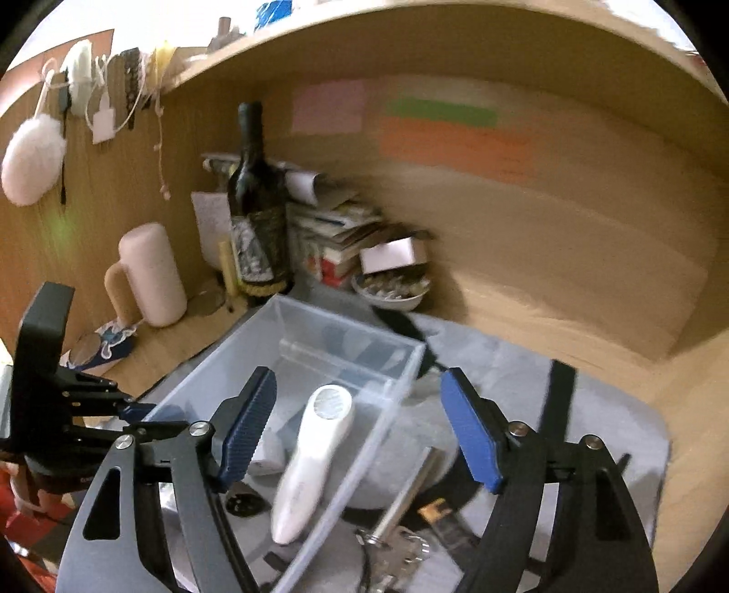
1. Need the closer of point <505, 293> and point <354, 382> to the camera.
Point <354, 382>, by the look of it.
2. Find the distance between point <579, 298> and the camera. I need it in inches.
Point <579, 298> sits about 11.5 inches away.
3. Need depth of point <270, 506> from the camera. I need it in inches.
That's 7.1 inches.
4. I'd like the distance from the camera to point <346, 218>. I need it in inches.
Close to 13.3 inches.
